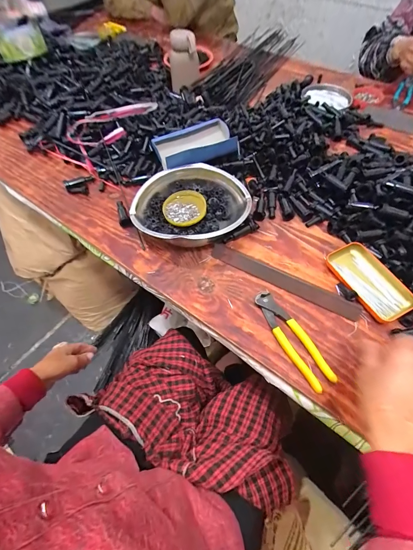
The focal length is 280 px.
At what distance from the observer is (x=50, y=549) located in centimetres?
18.1

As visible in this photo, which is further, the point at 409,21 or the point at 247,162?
the point at 409,21

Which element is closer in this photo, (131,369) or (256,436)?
(256,436)

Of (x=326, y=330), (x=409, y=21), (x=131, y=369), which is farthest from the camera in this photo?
(x=409, y=21)

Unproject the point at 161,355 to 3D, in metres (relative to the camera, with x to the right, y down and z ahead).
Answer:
(-0.102, 0.184, 0.640)

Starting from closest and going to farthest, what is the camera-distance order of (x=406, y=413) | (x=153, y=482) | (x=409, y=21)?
(x=406, y=413) < (x=153, y=482) < (x=409, y=21)

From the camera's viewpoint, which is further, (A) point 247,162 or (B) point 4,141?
(B) point 4,141

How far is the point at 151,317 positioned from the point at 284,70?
3.419ft

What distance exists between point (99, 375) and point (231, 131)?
107.6 centimetres

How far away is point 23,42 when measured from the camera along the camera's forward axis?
37.07 inches

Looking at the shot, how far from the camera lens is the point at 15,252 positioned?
100.6 centimetres

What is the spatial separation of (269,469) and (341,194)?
1.791 feet

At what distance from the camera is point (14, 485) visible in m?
0.217

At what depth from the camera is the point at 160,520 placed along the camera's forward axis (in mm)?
292

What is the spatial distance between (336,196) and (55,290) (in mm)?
1075

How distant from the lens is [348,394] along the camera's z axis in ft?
1.300

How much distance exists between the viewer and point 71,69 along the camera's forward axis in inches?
34.59

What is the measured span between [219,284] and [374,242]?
0.296 meters

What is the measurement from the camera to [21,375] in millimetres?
491

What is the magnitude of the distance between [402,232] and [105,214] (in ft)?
1.867

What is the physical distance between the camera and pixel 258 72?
3.119 ft

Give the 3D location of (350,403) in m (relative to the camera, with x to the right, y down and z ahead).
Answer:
(0.199, 0.178, 0.389)

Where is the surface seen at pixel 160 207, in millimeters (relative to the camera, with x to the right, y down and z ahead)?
(-93, -136, 570)
